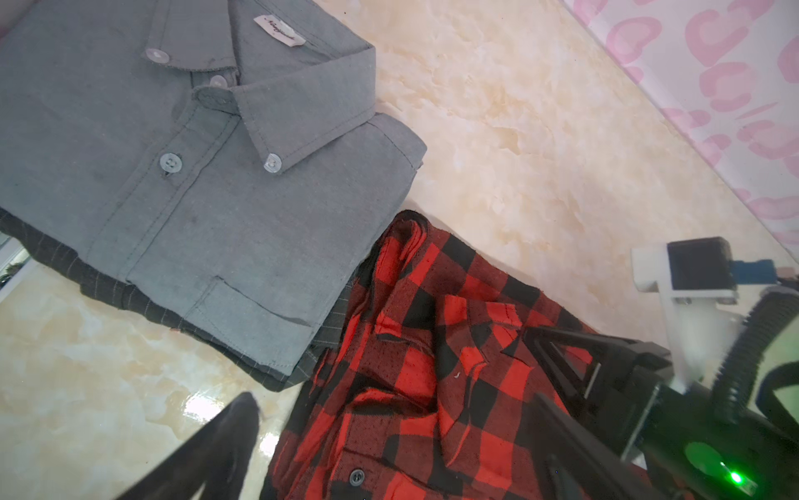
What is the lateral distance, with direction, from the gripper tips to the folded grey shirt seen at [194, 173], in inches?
5.1 left
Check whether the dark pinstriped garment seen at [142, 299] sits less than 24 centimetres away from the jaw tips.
Yep
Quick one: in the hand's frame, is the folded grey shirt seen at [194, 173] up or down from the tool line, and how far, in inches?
1.8 up
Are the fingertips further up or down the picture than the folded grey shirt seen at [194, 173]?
Down
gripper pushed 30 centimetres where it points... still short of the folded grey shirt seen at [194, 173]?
Nope
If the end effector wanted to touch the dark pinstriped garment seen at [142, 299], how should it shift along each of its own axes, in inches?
6.4 left, 0.9 down and 3.7 forward
